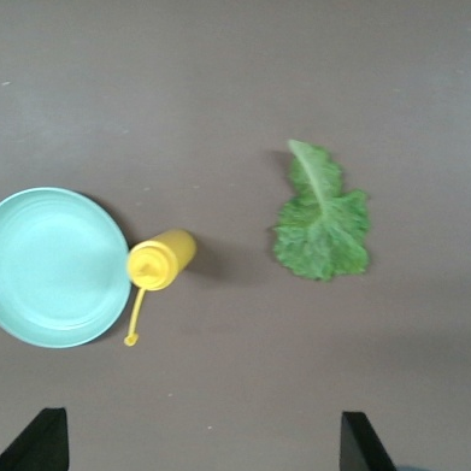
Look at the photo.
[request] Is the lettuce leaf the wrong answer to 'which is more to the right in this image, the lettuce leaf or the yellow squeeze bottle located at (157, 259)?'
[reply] no
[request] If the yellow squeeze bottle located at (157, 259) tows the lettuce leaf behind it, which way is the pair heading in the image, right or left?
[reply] left
